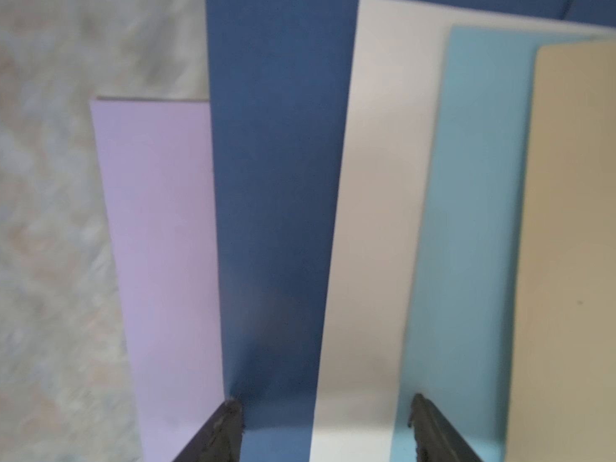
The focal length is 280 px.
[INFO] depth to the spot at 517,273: 3.2 inches.
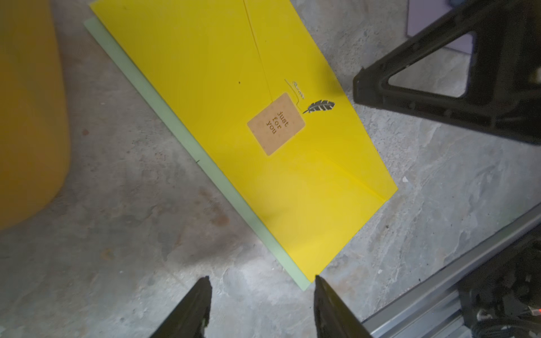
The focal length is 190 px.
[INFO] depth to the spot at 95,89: 4.3 inches.
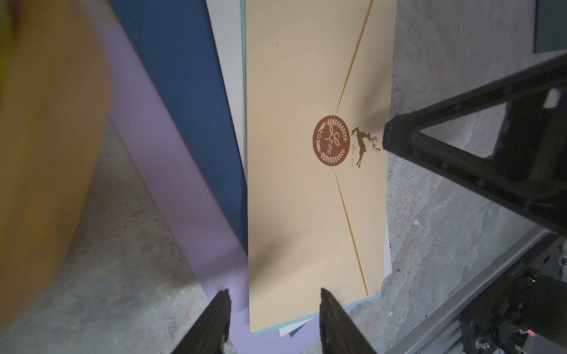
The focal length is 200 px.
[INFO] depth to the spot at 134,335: 4.4 inches.
